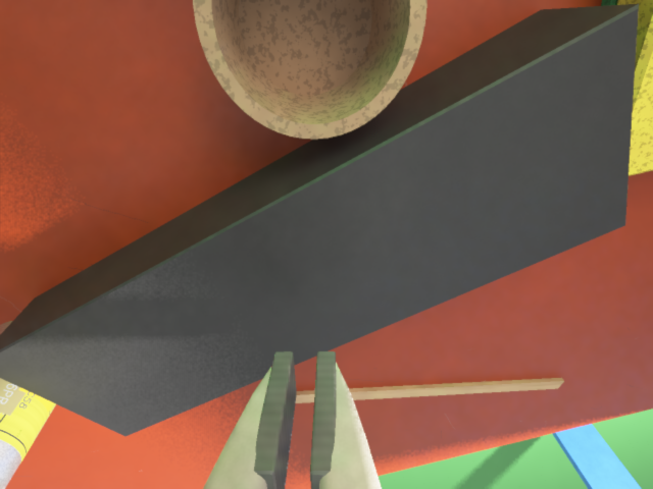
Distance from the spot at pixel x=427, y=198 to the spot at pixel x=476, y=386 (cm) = 21.2 centimeters
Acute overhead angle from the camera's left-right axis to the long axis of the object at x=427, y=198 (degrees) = 28°
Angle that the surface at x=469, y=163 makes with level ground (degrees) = 0°
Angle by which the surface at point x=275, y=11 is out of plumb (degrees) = 90°
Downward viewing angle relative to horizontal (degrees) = 55°
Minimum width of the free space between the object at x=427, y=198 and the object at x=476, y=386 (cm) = 7.1 centimeters
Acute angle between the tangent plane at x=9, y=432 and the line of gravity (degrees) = 0°
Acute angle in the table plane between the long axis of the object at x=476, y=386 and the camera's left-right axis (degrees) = 5°
